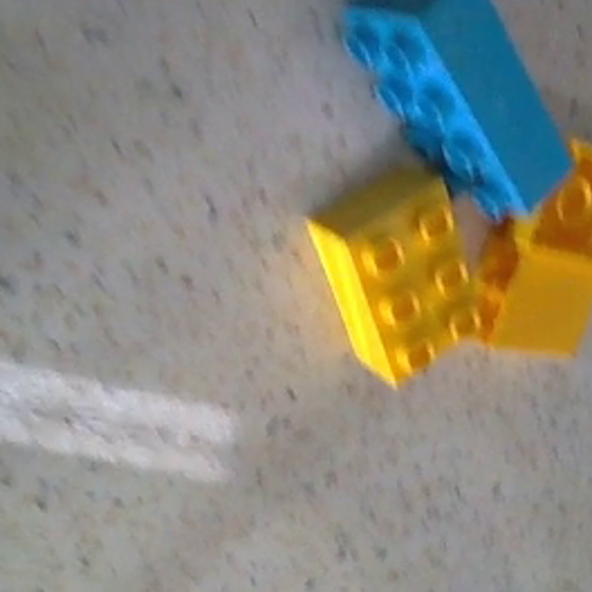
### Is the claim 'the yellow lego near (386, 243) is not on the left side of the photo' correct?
yes

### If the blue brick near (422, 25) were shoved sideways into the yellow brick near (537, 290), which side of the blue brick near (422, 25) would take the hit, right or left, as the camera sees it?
right

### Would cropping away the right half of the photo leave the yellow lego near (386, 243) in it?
no

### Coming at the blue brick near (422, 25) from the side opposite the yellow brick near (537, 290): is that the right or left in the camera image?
left

